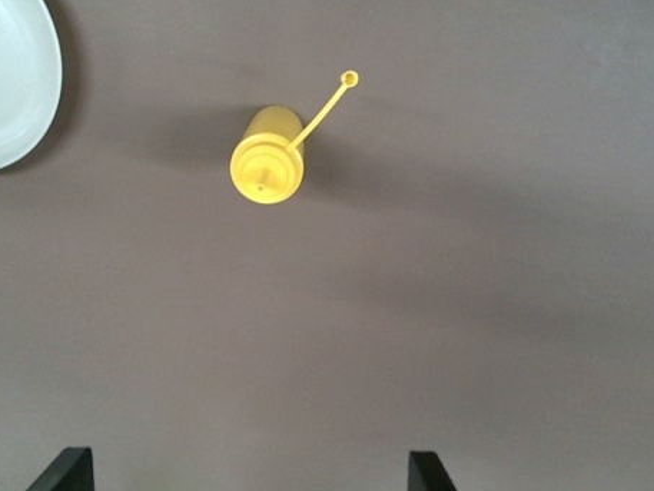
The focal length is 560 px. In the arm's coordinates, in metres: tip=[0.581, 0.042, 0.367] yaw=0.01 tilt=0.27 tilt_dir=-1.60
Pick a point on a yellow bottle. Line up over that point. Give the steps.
Yellow bottle: pixel (268, 158)
Spot straight below the gripper: (280, 180)
Gap right in the image: about -0.004 m
Gap up in the image: about 0.049 m
Image right, in the arm's axes = (cos(yaw), sin(yaw)) = (cos(0.01), sin(0.01)) = (1.000, 0.010)
Image up, in the arm's axes = (-sin(yaw), cos(yaw)) = (-0.010, 1.000)
Move = gap right * image right + gap up * image up = -0.004 * (1.000, 0.010) + 0.049 * (-0.010, 1.000) = (-0.004, 0.049) m
Target = tip + move = (0.581, 0.042) + (-0.004, 0.049) = (0.577, 0.091) m
Distance to move = sqrt((-0.004)^2 + 0.049^2) = 0.049 m
Lined up before moving (within 0.02 m)? 0.049 >= 0.02, so no
